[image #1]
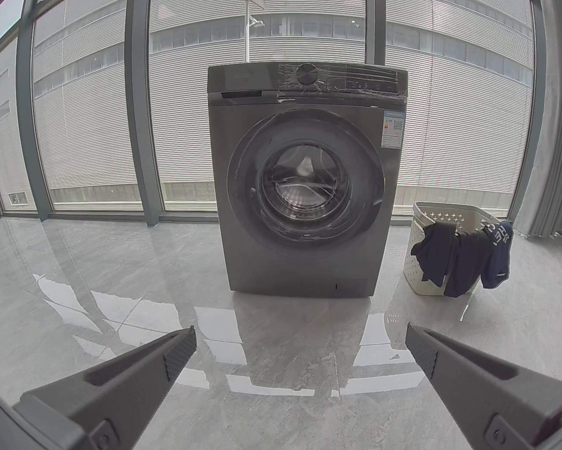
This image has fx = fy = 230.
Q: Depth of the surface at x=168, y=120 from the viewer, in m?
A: 1.35
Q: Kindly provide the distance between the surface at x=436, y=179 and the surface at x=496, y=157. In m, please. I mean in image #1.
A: 0.60
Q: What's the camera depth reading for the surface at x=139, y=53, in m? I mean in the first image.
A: 1.08
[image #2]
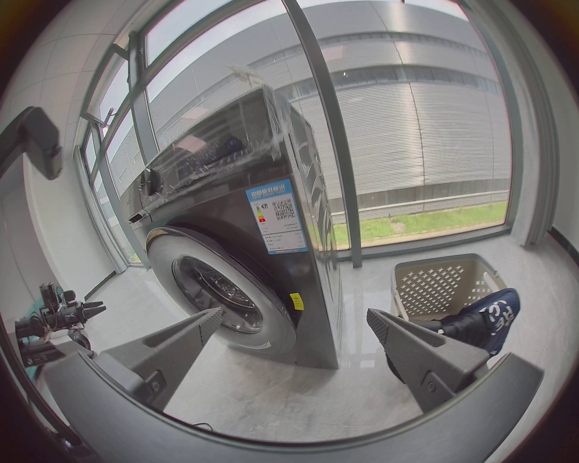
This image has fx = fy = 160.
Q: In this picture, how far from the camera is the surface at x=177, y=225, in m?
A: 0.29
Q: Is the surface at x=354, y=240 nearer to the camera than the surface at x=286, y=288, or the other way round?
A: surface at x=286, y=288
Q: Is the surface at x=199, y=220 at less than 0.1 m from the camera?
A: Nope
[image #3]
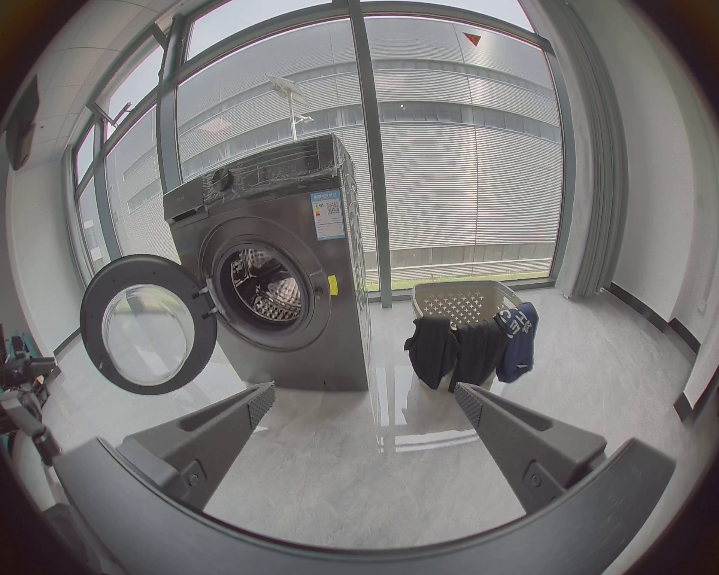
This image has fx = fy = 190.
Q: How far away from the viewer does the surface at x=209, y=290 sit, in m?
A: 0.52
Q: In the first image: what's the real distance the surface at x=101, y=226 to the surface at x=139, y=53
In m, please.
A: 1.30
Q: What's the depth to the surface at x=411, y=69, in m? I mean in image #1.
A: 1.09
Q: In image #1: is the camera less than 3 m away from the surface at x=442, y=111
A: Yep
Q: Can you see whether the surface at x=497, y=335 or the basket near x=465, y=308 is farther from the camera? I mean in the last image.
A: basket near x=465, y=308
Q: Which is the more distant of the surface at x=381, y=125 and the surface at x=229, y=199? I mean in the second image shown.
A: surface at x=381, y=125
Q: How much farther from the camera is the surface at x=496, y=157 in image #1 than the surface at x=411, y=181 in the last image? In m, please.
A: 0.19
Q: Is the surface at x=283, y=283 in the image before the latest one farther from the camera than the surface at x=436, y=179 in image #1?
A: Nope
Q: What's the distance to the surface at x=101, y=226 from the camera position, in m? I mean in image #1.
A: 1.55
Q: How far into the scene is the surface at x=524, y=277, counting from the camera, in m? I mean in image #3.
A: 1.31
